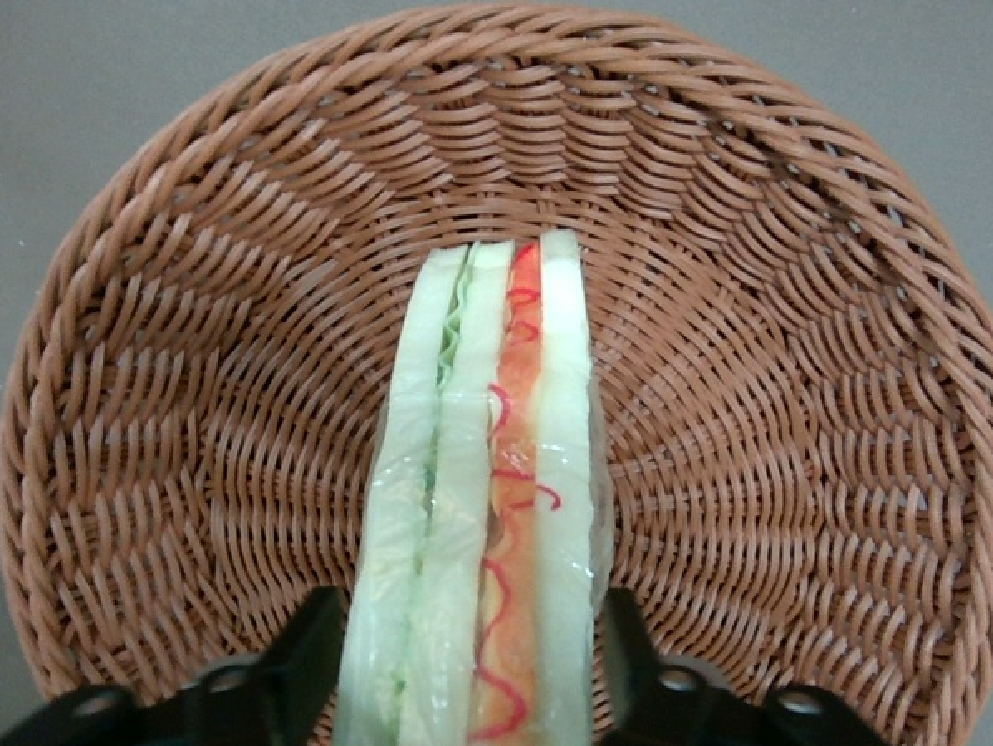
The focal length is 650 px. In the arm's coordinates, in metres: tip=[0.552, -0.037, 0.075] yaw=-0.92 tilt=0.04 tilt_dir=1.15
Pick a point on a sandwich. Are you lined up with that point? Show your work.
Sandwich: pixel (487, 499)
Spot straight below the gripper: (476, 613)
Gap right in the picture ≈ 0.004 m
Gap up in the picture ≈ 0.036 m
Picture right, in the arm's axes = (cos(yaw), sin(yaw)) = (cos(-0.92), sin(-0.92)) = (0.606, -0.796)
Picture up, in the arm's axes = (-sin(yaw), cos(yaw)) = (0.796, 0.606)
Move = gap right × picture right + gap up × picture up = 0.004 × (0.606, -0.796) + 0.036 × (0.796, 0.606) = (0.031, 0.019) m
Target = tip + move = (0.552, -0.037) + (0.031, 0.019) = (0.583, -0.018) m
Length of the move = √(0.031² + 0.019²) = 0.036 m
Lined up (within 0.02 m)? 0.036 ≥ 0.02, so no
